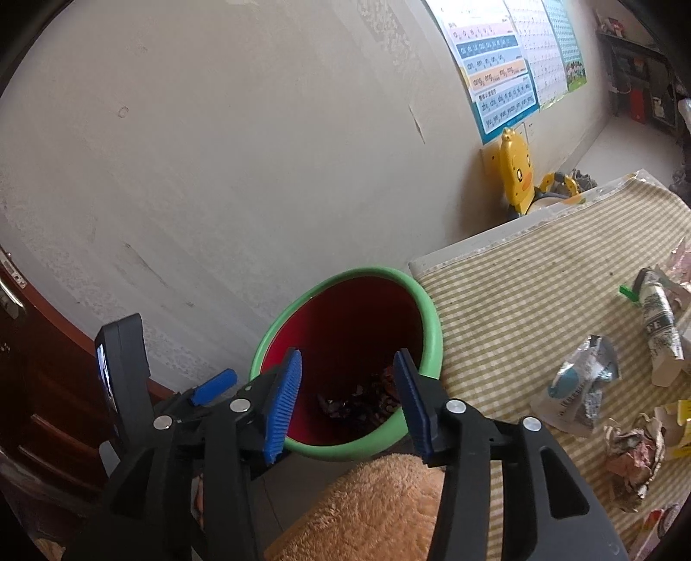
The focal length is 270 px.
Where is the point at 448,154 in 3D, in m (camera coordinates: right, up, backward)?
(0.244, 0.324, -0.537)

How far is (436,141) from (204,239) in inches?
20.58

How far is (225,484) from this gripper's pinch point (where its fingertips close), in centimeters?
8.9

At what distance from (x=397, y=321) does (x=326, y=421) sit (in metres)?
0.20

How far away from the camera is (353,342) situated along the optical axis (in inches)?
17.49

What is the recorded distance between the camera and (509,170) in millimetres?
530

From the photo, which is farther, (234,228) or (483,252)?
(234,228)

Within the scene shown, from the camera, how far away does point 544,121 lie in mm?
606

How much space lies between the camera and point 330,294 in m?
0.39

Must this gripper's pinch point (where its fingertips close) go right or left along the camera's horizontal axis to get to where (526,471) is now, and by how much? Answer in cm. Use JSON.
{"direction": "right", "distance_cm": 4.6}

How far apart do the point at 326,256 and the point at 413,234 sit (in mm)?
225

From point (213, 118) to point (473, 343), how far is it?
47.6 cm

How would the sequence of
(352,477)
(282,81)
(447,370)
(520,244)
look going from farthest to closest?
(282,81)
(520,244)
(447,370)
(352,477)

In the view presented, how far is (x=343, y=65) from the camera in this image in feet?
1.13

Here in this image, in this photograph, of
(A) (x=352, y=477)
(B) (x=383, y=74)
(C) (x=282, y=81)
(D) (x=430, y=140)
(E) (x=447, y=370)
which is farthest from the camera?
(D) (x=430, y=140)

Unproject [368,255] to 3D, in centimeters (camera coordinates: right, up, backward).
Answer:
(5.0, 8.1, -59.3)

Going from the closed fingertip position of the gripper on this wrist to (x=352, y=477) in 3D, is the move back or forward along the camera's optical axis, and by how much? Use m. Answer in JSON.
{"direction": "forward", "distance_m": 0.061}

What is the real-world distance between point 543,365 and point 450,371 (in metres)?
0.10

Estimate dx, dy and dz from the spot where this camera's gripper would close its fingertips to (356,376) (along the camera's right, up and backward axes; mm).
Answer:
(20, -124, -354)

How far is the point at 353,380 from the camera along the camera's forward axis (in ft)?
1.58

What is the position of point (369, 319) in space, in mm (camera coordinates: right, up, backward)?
(37, -43, -404)

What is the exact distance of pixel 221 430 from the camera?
63 millimetres

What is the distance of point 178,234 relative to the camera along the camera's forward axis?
1.279 ft

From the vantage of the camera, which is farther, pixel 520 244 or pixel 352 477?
pixel 520 244

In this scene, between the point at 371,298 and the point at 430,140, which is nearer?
the point at 371,298

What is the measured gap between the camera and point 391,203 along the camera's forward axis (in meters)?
0.55

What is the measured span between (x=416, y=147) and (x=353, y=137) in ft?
0.50
